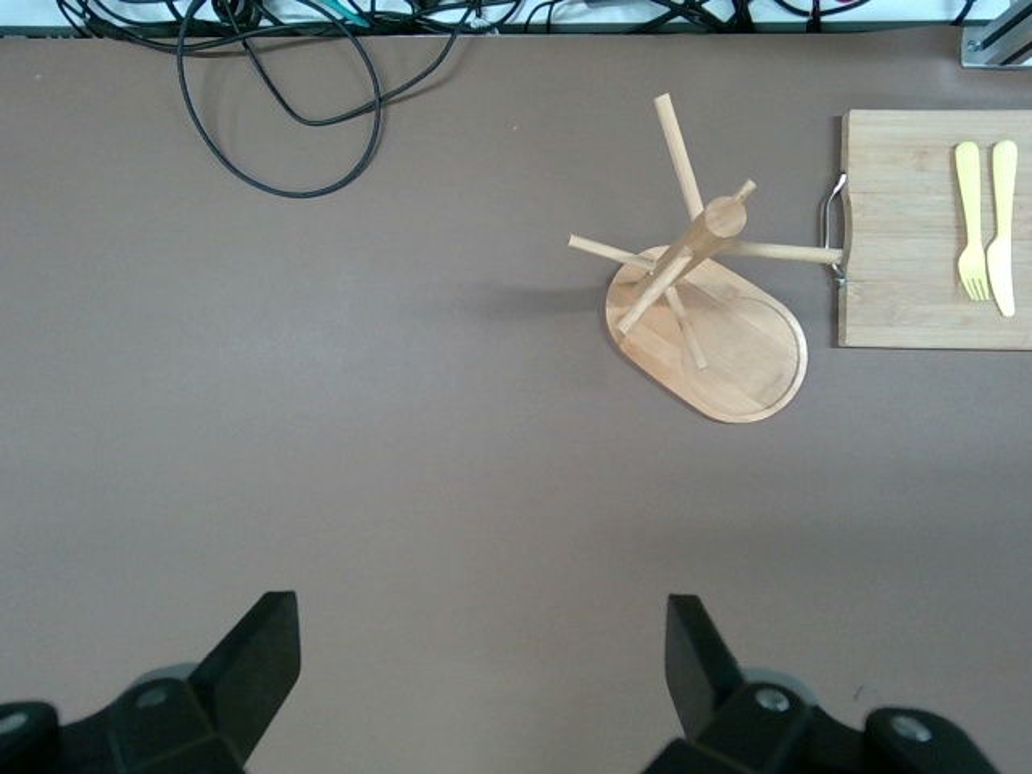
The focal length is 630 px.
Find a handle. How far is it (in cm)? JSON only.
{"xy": [969, 168], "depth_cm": 61.7}
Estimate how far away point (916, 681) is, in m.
0.64
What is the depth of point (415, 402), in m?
0.66
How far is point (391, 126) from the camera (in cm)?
65.9
